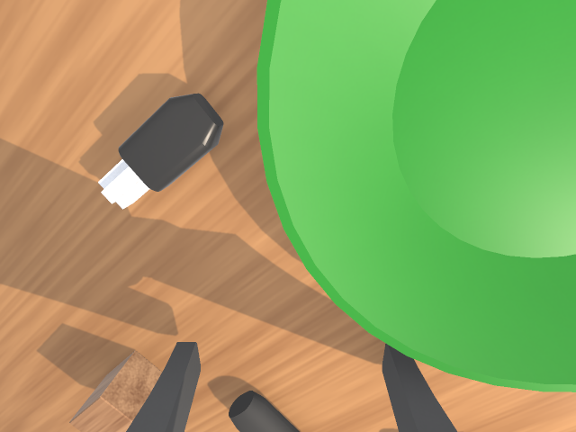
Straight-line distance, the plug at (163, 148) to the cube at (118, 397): 10 centimetres.
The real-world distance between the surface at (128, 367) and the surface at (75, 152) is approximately 9 centimetres.
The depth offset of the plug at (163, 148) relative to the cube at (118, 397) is -3 centimetres.
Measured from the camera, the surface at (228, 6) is 10 centimetres away.
